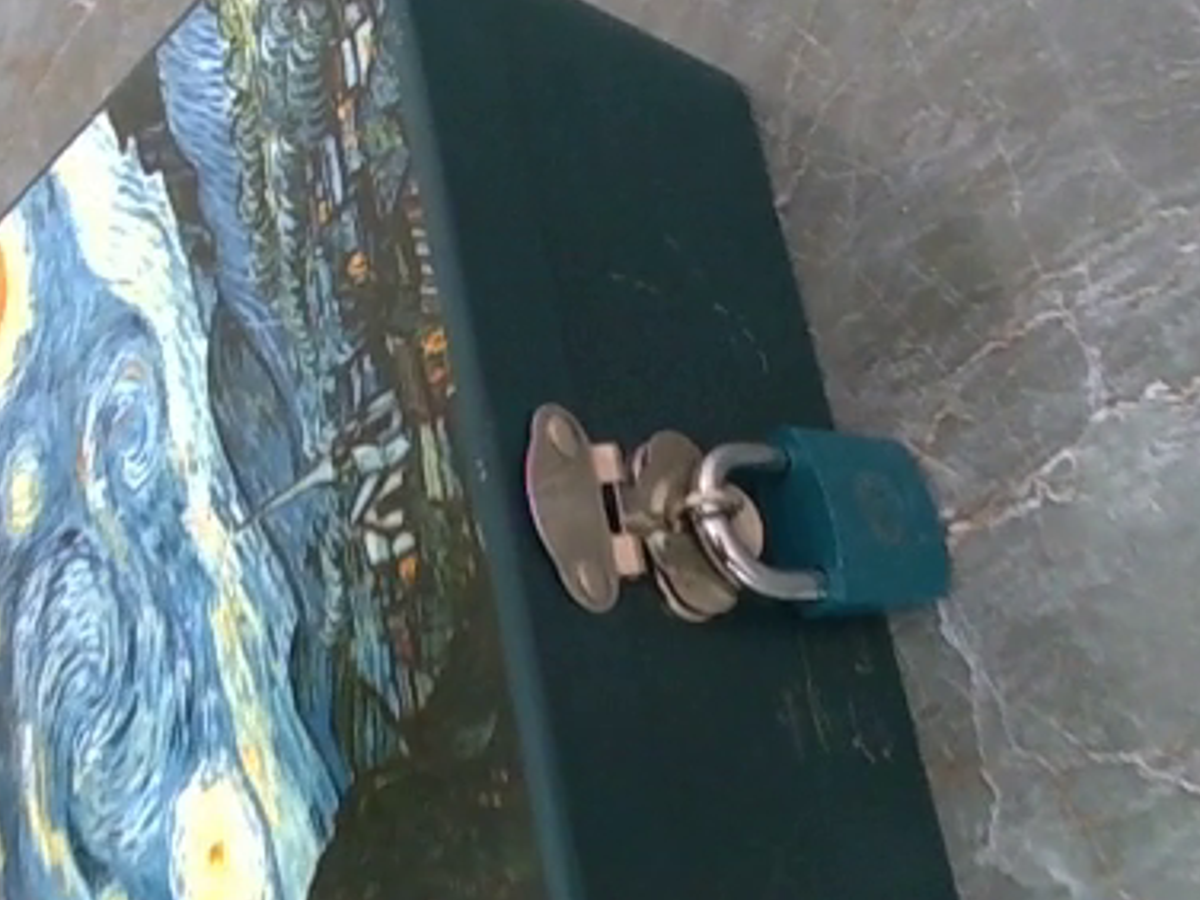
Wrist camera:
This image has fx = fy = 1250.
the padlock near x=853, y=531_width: 0.024 metres
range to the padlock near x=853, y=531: 0.161 metres
